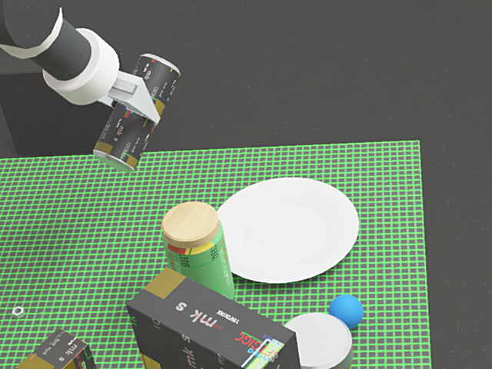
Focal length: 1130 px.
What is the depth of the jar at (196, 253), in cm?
128.1
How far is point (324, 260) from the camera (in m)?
1.376
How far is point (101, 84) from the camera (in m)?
1.204
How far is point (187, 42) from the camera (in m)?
3.448
